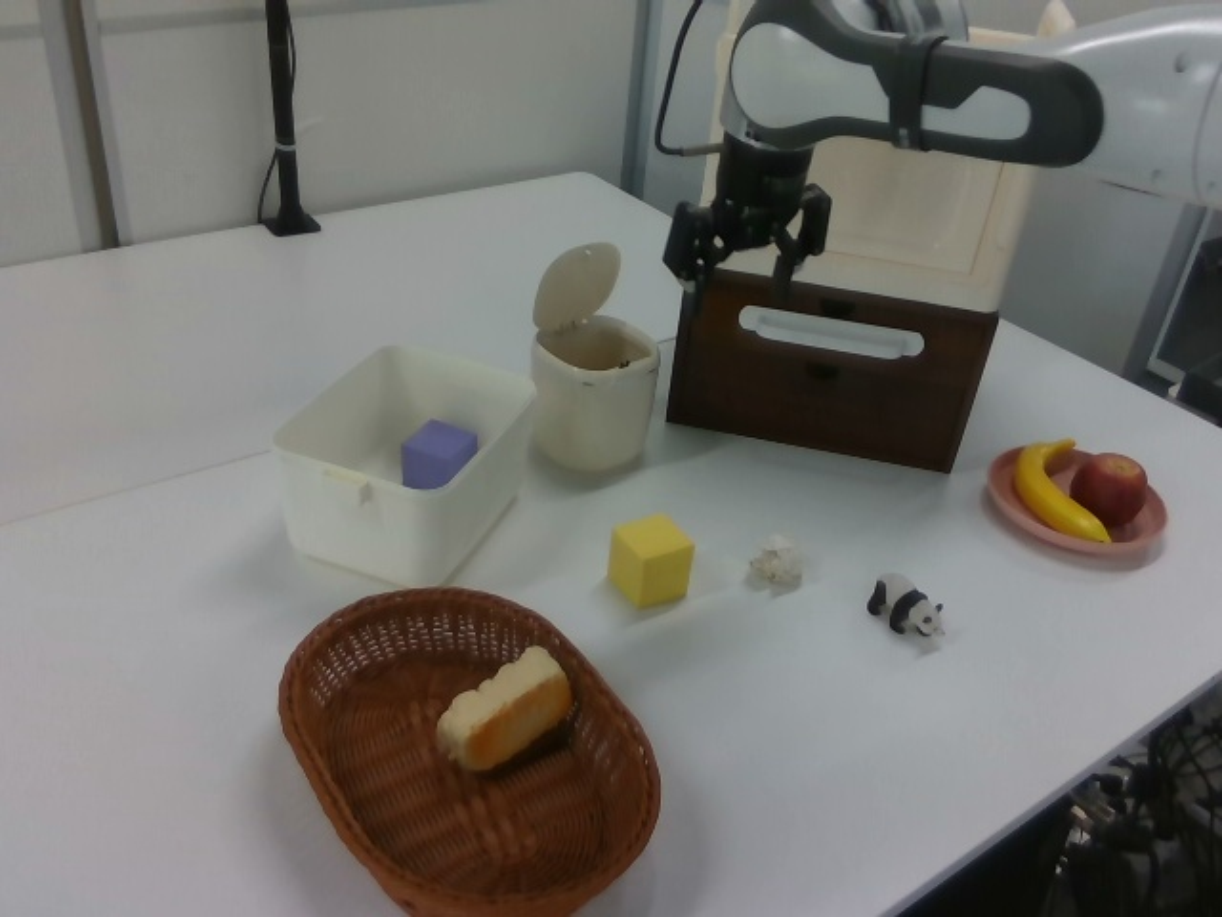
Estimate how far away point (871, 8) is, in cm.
76.0
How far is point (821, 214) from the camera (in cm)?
101.2
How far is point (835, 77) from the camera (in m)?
0.729
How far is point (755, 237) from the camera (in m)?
0.999
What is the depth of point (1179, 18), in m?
0.642
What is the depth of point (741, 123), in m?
0.908
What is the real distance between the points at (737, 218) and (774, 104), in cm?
21.9
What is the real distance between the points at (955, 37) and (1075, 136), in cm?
18.6
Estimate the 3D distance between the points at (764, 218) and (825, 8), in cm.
25.9
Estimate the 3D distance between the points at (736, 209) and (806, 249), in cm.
10.2
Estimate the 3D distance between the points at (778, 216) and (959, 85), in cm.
31.8
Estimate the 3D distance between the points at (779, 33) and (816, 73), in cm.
3.7
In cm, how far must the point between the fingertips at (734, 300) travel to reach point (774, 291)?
4.2
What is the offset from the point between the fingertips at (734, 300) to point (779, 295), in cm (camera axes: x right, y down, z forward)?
4.3, -0.6, 0.7
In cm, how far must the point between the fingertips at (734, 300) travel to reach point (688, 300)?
5.5
